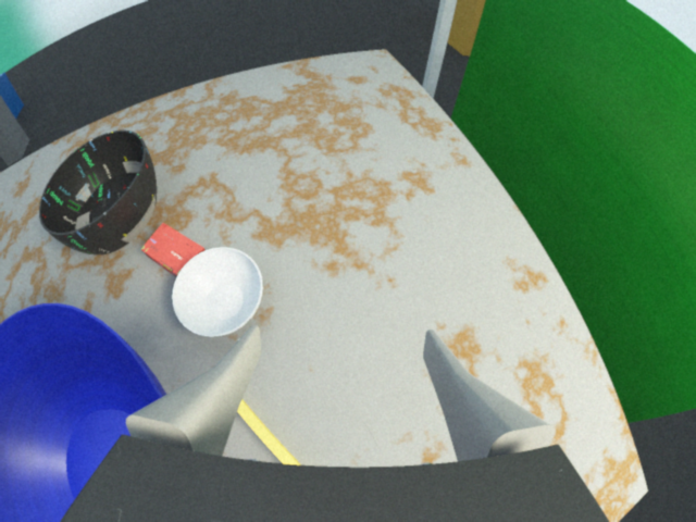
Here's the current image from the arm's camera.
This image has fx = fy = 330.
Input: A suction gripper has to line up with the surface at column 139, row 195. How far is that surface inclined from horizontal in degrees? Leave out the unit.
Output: 85
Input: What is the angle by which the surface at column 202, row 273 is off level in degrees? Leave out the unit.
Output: 45
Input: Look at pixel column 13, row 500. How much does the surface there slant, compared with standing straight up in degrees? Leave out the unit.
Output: 33
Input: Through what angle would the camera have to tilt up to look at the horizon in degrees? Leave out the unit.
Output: 62
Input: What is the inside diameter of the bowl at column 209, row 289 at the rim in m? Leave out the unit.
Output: 0.079
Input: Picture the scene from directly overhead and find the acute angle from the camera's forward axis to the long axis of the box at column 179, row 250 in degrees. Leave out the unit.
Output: 66
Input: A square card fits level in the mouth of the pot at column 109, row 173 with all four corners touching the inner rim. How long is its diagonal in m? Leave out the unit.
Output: 0.142
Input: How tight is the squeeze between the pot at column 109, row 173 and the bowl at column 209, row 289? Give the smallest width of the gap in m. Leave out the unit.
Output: 0.087
